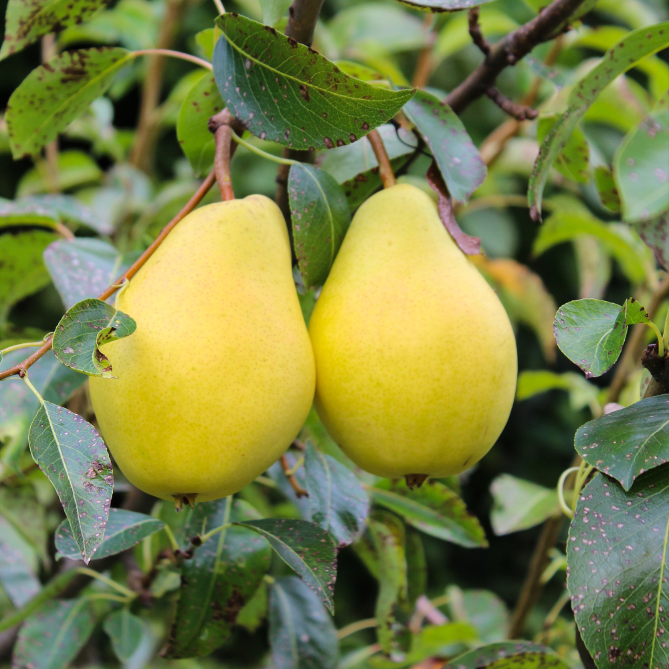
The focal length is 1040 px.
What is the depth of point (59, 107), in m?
0.391
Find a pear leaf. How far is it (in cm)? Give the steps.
Position in the image: (89, 336)
Opposite edges: (65, 365), (113, 307)
Span in pixels = sqrt((113 - 65)**2 + (365 - 307)**2) = 75 px
True span ~ 2.1 cm
Distance from the camera = focal length * true span / span in pixels = 1040 * 2.1 / 75 = 29.1 cm
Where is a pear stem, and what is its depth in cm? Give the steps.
Position in the image: (382, 159)
Opposite edges: (372, 130), (391, 186)
Span in pixels = sqrt((391 - 372)**2 + (186 - 130)**2) = 59 px
True span ~ 2.1 cm
Distance from the camera = focal length * true span / span in pixels = 1040 * 2.1 / 59 = 37.0 cm
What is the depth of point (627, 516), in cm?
30.4
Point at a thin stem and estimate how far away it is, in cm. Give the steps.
Position in the image: (174, 55)
Opposite edges: (133, 51), (213, 65)
Span in pixels = sqrt((213 - 133)**2 + (65 - 51)**2) = 81 px
True span ~ 3.0 cm
Distance from the camera = focal length * true span / span in pixels = 1040 * 3.0 / 81 = 38.5 cm
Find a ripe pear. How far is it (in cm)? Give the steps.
Position in the image: (208, 356)
Opposite edges: (176, 500), (251, 195)
Span in pixels = sqrt((251 - 176)**2 + (500 - 195)**2) = 314 px
True span ~ 9.3 cm
Distance from the camera = focal length * true span / span in pixels = 1040 * 9.3 / 314 = 30.8 cm
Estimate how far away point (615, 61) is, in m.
0.316
